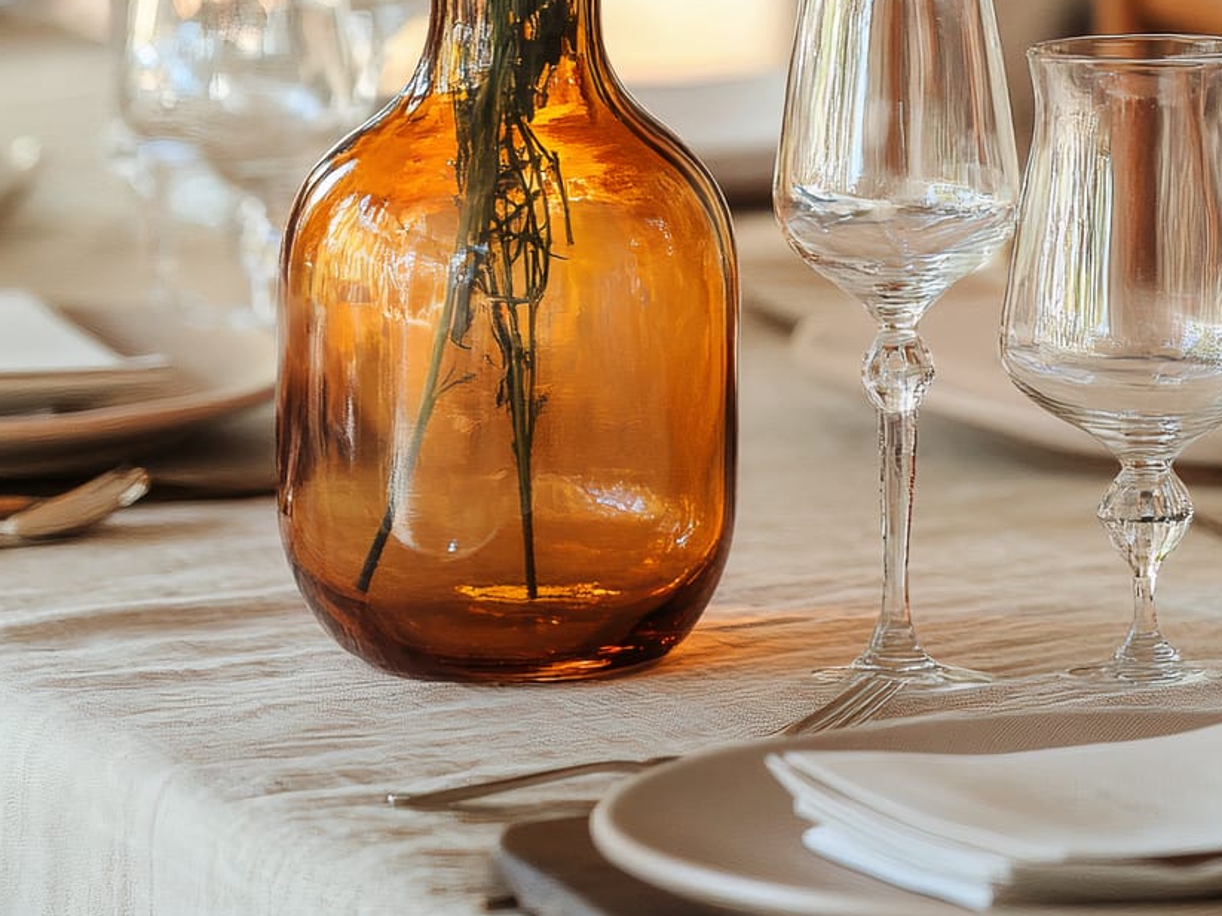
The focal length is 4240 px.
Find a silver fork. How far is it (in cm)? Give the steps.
Position in the image: (811, 720)
Edges: (392, 805), (900, 689)
Apparent span = √((900 - 392)² + (805 - 689)²) = 521 px
True span ≈ 14.4 cm
Distance = focal length × true span / apparent span = 4240 × 14.4 / 521 = 117.2 cm
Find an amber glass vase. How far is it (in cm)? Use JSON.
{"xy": [507, 336], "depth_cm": 119.2}
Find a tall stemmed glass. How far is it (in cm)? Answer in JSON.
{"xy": [896, 180], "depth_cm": 120.8}
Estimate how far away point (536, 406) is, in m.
1.190
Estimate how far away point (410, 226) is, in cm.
120.0
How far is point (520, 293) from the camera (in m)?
1.193
